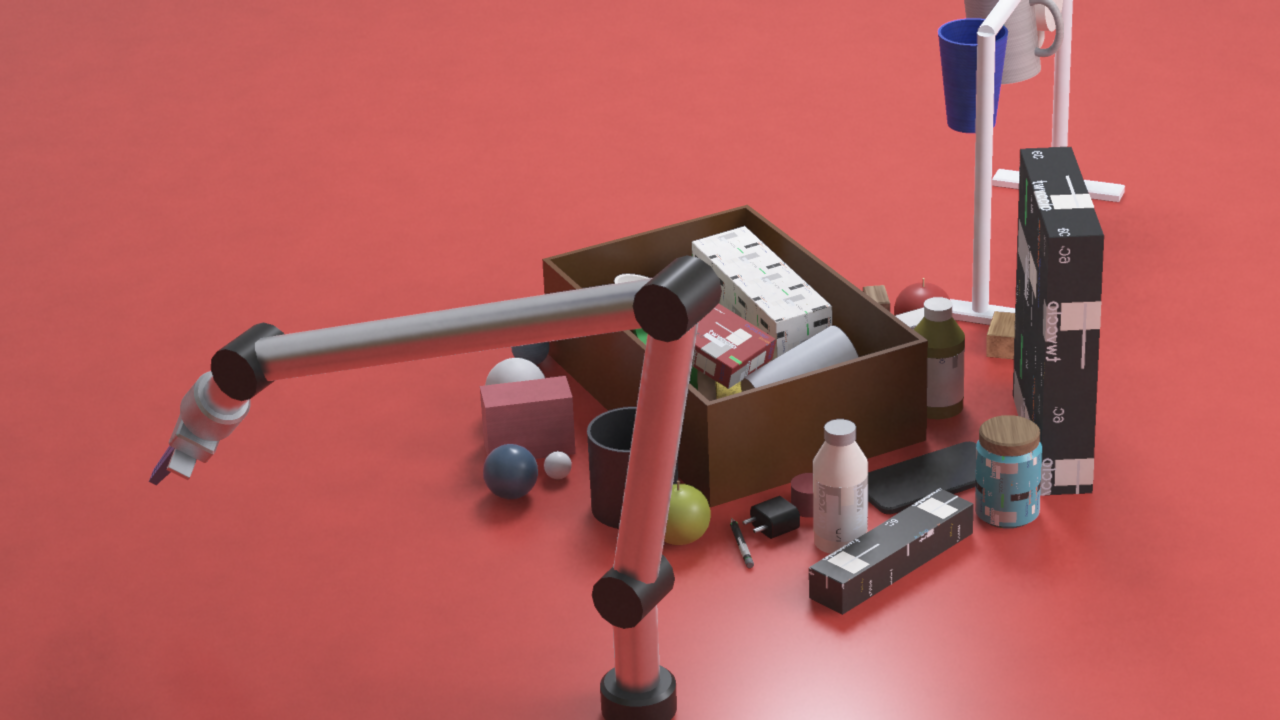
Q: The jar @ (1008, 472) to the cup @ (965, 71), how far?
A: Around 0.52 m
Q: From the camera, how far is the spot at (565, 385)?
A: Around 2.99 m
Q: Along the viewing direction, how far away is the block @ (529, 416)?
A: Around 2.97 m
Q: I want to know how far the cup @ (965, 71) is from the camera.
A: Around 3.10 m
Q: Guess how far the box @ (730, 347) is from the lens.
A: Around 2.96 m
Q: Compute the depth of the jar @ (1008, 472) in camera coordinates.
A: Around 2.80 m
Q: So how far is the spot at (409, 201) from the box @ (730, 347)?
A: Around 0.73 m
